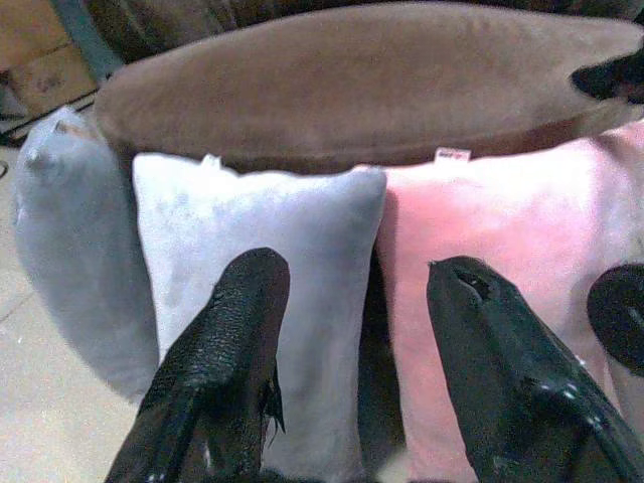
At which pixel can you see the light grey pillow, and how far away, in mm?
(261, 231), 340 mm

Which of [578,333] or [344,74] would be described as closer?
[578,333]

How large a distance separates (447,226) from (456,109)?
0.121 meters

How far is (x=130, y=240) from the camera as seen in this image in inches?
20.61

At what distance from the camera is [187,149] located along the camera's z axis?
1.484ft

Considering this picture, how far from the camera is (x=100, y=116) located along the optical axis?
55.0cm

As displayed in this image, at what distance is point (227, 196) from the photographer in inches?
13.90

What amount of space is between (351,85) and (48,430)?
67.9 cm

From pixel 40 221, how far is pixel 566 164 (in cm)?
53.8

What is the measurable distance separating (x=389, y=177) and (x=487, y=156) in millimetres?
112

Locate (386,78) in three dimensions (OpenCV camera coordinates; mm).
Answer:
(62, -161, 410)

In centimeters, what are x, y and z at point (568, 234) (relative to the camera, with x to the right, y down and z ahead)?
(20.2, -0.4, 33.9)

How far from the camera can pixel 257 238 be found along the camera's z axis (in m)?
0.341

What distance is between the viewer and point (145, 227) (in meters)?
0.406

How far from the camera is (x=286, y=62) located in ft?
1.499

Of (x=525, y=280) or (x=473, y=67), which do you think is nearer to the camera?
(x=525, y=280)

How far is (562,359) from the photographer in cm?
6.1

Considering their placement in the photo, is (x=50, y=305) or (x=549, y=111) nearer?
(x=549, y=111)
